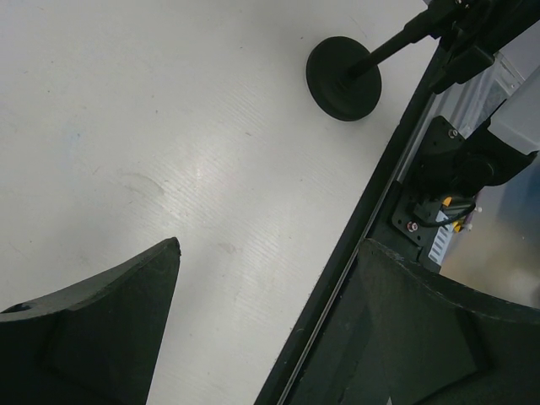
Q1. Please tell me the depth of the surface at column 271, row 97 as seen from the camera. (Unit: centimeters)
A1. Roughly 39.8cm.

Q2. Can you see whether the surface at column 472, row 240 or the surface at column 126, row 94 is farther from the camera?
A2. The surface at column 472, row 240.

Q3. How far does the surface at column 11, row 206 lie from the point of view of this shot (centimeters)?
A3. Roughly 28.6cm.

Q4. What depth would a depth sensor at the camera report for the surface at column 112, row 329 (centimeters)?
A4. Roughly 8.9cm.

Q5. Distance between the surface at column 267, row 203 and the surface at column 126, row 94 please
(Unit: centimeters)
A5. Roughly 18.7cm.

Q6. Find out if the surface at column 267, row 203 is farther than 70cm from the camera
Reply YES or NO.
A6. NO.

